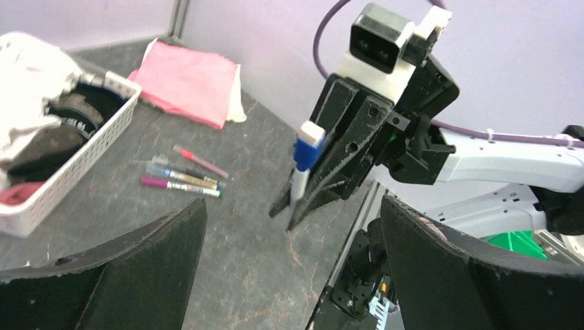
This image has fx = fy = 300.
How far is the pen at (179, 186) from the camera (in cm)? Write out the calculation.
Physical size ≈ 13.9 cm
Edge pixels: (141, 180), (222, 194)
Apparent size = sqrt((222 - 141)^2 + (194 - 180)^2) = 82 px
Distance = focal length * physical size / apparent size = 300 * 13.9 / 82 = 50.9 cm
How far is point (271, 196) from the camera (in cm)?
62.4
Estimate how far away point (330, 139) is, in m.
0.245
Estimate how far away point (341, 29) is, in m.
0.687
